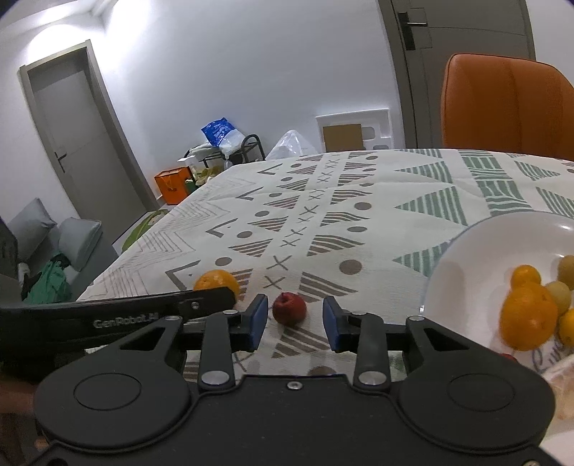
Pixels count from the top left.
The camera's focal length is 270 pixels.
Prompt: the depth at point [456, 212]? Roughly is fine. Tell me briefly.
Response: Somewhere near 0.23 meters.

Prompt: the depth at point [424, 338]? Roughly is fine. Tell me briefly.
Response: Somewhere near 0.07 meters.

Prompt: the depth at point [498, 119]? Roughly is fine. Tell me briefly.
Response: Somewhere near 0.44 meters.

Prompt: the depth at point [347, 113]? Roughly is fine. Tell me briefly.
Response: Somewhere near 1.45 meters.

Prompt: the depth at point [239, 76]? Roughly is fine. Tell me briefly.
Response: Somewhere near 1.56 meters.

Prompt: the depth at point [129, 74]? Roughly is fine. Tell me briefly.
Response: Somewhere near 1.80 meters.

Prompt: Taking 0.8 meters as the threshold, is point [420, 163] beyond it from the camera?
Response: No

